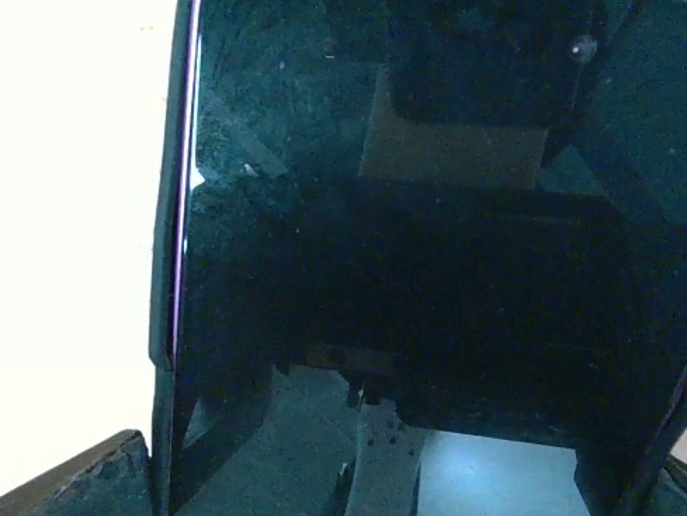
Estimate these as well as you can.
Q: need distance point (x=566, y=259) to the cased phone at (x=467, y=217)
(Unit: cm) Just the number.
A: 1.3
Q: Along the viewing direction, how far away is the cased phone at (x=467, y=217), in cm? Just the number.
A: 6.6
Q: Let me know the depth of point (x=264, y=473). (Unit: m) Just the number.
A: 0.085
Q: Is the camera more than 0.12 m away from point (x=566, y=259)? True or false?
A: False.
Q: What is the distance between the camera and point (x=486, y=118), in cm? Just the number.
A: 6.1
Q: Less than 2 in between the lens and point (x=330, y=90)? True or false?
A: False.
